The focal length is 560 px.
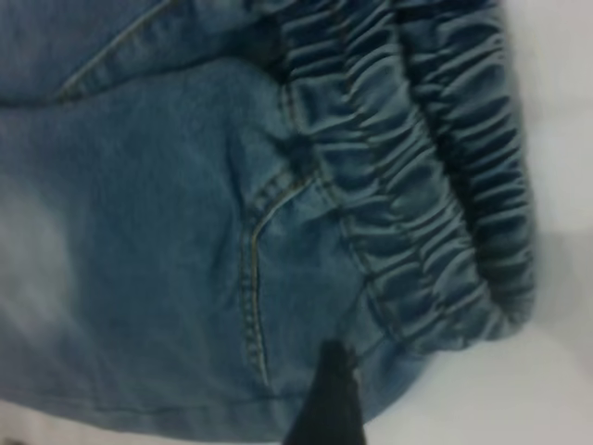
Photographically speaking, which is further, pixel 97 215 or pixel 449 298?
pixel 97 215

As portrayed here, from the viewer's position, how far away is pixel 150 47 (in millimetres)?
264

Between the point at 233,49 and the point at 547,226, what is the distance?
0.456ft

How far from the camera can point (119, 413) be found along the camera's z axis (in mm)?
395

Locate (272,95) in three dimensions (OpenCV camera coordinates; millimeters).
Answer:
(-7, -51, 221)

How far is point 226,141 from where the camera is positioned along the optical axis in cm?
24.2

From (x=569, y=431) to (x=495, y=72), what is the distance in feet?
0.398

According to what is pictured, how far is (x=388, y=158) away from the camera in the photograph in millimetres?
198

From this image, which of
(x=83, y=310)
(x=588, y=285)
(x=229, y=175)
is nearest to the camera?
(x=588, y=285)

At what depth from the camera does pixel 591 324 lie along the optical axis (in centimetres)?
17.7

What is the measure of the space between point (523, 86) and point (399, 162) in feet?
0.149

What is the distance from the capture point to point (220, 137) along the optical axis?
0.245m

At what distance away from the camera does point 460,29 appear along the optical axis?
182mm

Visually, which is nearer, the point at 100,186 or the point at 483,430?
the point at 483,430

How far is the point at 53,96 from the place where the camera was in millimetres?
333

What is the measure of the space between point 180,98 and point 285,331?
0.383 ft

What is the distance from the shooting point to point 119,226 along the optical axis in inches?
12.66

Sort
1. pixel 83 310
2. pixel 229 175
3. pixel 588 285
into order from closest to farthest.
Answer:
pixel 588 285 → pixel 229 175 → pixel 83 310

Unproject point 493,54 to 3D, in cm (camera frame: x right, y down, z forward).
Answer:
(6.3, -5.4, 17.7)

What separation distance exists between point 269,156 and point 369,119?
0.157ft

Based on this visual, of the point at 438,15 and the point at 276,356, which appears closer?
the point at 438,15

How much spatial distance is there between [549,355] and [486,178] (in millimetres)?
62

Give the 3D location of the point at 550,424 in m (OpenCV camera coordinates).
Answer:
(0.088, 0.067, 0.194)
